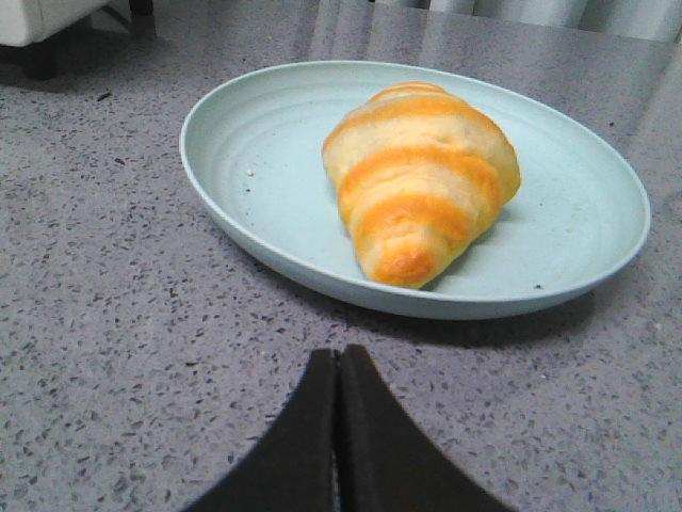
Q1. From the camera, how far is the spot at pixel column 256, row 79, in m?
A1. 0.279

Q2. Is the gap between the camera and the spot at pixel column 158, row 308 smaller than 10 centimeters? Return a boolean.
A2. False

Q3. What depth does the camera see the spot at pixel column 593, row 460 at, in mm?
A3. 154

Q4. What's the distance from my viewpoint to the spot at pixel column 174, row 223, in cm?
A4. 21.8

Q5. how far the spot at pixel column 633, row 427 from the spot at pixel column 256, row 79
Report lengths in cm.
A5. 23.0

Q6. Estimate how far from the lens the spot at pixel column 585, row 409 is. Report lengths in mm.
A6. 168

